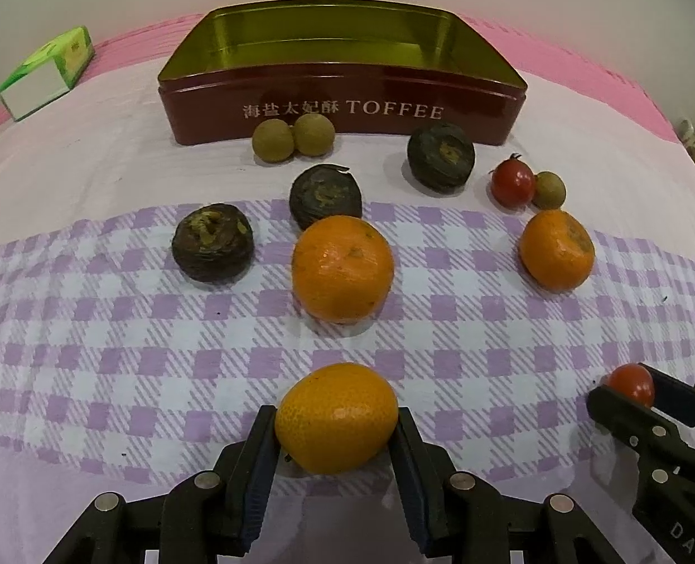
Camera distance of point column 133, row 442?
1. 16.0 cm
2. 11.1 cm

2

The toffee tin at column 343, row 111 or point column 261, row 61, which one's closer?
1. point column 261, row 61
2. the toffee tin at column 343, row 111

2

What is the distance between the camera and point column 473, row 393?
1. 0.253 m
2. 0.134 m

2

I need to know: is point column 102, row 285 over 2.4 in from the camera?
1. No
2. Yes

2

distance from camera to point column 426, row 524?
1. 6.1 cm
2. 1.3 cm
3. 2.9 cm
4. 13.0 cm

1

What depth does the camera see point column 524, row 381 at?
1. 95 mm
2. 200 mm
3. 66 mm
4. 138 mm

4

